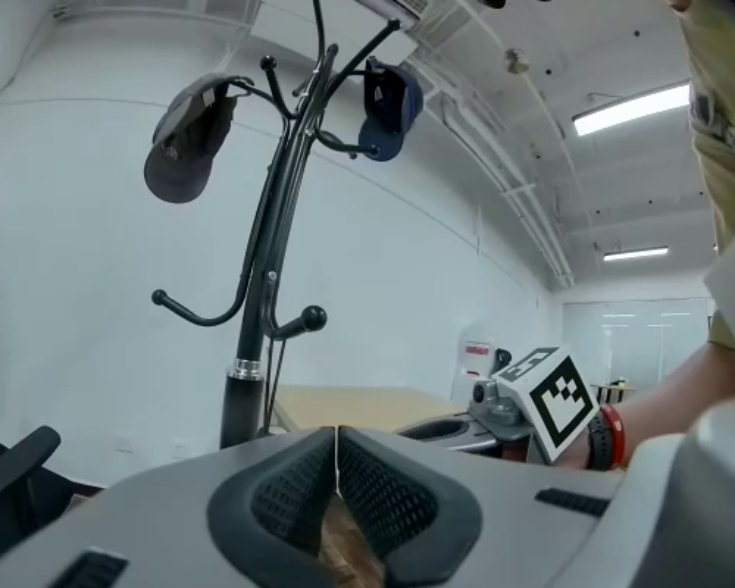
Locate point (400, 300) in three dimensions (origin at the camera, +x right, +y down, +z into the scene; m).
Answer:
(0.243, 0.047, 1.636)

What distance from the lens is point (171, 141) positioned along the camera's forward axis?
266 mm

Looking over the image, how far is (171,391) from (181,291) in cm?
47.7

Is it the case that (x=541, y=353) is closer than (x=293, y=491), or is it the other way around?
(x=293, y=491)

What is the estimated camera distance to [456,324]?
206.7 cm

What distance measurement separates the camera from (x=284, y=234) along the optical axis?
290mm

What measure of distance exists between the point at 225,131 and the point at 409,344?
5.257 feet

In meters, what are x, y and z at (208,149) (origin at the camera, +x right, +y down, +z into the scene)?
(-0.296, -0.294, 0.333)

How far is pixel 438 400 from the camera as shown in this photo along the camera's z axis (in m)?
1.297

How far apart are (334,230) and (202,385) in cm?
114.0

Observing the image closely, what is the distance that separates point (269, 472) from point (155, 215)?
1.267 m

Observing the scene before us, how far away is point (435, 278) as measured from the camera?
75.79 inches

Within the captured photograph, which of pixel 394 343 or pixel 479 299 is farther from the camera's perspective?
pixel 479 299

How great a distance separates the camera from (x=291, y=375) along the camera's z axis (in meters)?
1.094

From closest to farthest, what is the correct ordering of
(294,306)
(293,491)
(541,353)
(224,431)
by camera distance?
(293,491) → (541,353) → (224,431) → (294,306)

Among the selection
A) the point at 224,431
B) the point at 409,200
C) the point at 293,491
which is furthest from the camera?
the point at 409,200

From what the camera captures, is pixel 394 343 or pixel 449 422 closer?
pixel 449 422

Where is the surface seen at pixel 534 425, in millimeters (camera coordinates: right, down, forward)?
(126, 91, 129)

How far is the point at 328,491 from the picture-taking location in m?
0.084

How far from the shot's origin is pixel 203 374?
0.828 m

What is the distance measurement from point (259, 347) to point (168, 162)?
0.344 m

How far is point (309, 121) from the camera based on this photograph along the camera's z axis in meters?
0.323

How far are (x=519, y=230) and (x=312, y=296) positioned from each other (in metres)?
3.798
